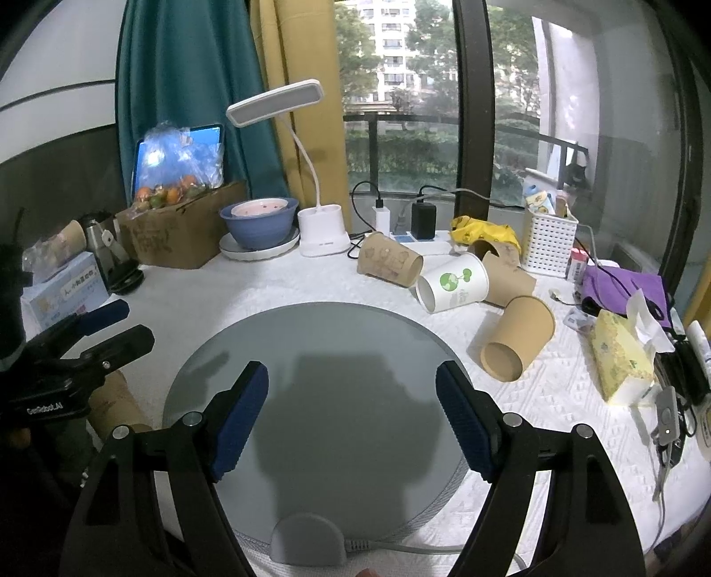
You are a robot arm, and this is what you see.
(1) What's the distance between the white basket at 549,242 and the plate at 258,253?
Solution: 541 mm
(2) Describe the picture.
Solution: Black gripper jaws reach over a round grey mat on a white-covered table, with paper cups, a desk lamp, a cardboard box and other household items by a window.
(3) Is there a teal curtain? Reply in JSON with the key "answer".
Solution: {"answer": "yes"}
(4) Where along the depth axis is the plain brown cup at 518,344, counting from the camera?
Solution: 220 mm
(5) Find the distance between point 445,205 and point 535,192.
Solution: 248 mm
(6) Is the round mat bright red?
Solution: No, it's grey.
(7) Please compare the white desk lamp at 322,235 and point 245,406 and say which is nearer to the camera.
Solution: point 245,406
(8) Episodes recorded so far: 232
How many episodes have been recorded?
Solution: 232 episodes
